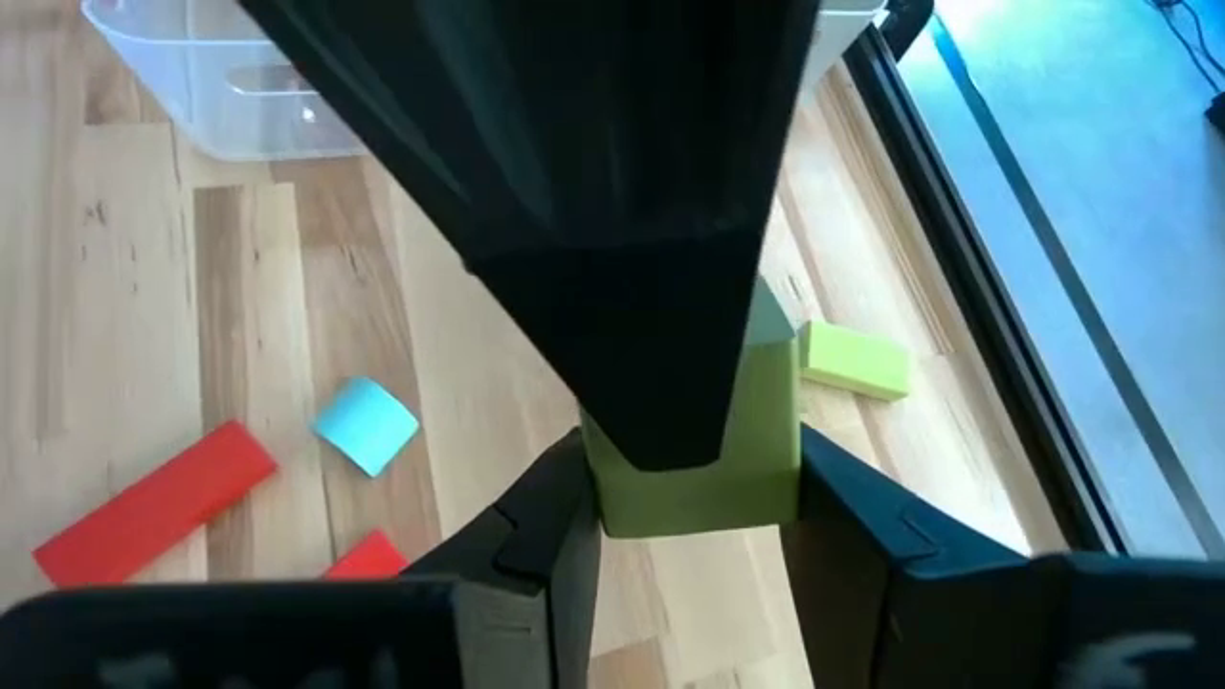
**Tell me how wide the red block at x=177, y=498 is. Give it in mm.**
27

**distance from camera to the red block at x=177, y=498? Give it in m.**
0.233

